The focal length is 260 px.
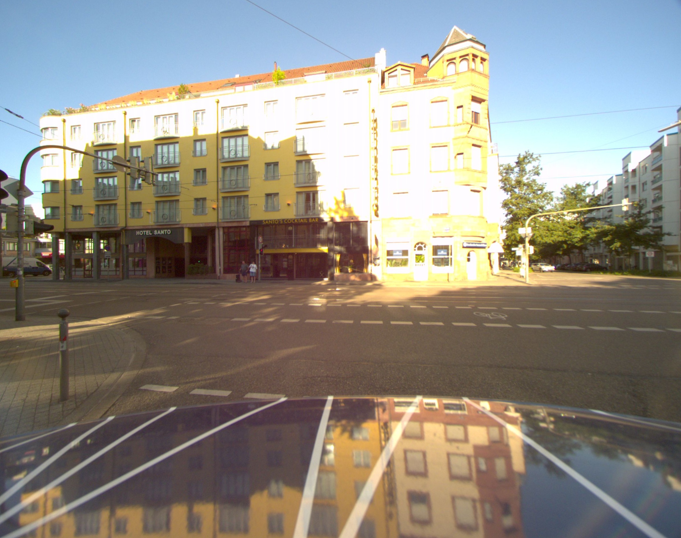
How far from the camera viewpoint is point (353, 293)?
46.4 ft

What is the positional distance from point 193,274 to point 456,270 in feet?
75.4

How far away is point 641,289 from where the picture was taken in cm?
1585

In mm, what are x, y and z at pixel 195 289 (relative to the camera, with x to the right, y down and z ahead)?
(-9256, 1312, 16463)

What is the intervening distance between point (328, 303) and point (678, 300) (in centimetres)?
1413

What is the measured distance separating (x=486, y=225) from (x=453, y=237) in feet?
10.4

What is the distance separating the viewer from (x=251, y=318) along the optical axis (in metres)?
7.71

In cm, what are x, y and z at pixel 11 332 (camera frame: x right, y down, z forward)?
(-788, 151, 602)

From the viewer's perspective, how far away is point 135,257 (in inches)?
1107

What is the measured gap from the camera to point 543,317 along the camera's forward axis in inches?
297

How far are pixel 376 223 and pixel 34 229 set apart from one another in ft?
60.9

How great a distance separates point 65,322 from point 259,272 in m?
13.6

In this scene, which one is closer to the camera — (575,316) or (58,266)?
(575,316)

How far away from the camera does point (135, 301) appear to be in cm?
1143

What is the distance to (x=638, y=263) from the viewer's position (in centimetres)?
4611

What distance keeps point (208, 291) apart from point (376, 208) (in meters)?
13.0

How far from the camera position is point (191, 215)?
2372 cm

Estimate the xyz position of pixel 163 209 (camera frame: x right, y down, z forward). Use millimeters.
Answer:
(-16942, -5700, 24459)

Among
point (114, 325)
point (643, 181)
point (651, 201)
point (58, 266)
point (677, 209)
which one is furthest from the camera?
point (643, 181)

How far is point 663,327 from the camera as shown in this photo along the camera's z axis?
21.5 ft

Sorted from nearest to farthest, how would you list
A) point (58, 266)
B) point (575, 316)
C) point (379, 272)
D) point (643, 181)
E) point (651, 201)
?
1. point (575, 316)
2. point (379, 272)
3. point (58, 266)
4. point (651, 201)
5. point (643, 181)

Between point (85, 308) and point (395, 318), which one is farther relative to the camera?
point (85, 308)

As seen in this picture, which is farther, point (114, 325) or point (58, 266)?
point (58, 266)
